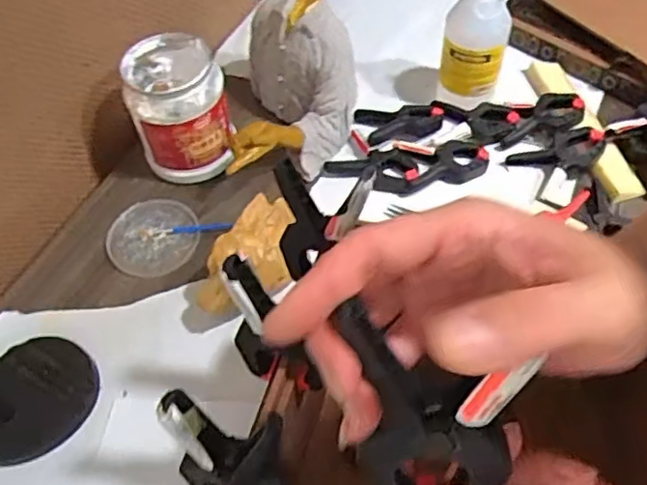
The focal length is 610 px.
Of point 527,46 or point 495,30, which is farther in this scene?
point 527,46

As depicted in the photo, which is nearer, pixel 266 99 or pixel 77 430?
pixel 77 430

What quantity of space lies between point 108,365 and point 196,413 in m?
0.35

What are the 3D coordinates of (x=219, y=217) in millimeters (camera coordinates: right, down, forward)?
(-128, -30, 756)

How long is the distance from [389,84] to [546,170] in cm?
26.5

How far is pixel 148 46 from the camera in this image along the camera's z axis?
726mm

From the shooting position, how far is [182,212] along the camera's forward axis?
744 millimetres

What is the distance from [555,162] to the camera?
28.43 inches

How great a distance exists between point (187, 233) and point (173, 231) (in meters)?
0.02

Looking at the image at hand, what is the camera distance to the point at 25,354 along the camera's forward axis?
2.068 feet

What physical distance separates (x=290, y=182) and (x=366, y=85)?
0.50 m

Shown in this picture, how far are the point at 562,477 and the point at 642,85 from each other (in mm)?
670

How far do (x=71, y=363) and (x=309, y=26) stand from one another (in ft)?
1.48

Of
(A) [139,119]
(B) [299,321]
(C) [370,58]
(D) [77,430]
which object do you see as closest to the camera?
(B) [299,321]

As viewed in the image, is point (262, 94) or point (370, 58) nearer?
point (262, 94)

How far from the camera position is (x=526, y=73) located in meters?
0.81

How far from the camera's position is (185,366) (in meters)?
0.62

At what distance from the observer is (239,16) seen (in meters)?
1.07

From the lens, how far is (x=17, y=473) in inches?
22.50

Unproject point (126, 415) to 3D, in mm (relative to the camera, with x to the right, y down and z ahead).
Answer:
(-191, 168, 596)

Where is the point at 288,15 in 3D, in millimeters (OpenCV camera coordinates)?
(-42, -269, 729)

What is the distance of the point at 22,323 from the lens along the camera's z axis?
0.66 metres

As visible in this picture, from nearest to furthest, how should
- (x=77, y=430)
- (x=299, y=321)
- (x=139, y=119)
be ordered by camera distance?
(x=299, y=321) → (x=77, y=430) → (x=139, y=119)
